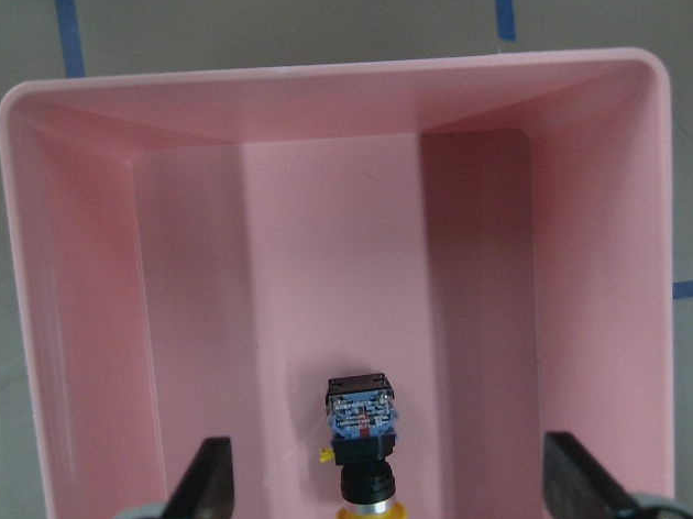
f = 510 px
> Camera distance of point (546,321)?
~28.4 cm
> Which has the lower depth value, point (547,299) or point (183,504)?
Point (183,504)
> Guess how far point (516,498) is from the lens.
~29.4 cm
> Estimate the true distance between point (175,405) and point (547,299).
~21.3 cm
